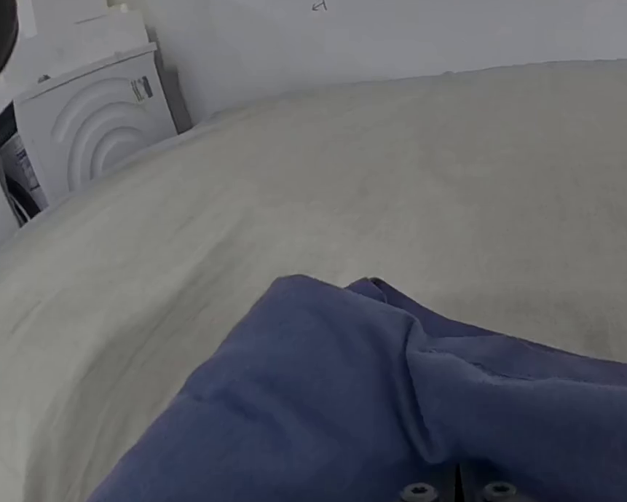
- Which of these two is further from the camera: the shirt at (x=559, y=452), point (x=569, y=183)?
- point (x=569, y=183)
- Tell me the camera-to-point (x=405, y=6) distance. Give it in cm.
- 100.2 centimeters
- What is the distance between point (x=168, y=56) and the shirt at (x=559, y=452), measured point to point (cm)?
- 169.9 centimeters
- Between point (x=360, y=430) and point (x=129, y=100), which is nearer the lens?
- point (x=360, y=430)
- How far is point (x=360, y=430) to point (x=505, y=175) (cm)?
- 23.2 centimeters
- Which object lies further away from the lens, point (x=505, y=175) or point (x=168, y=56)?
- point (x=168, y=56)
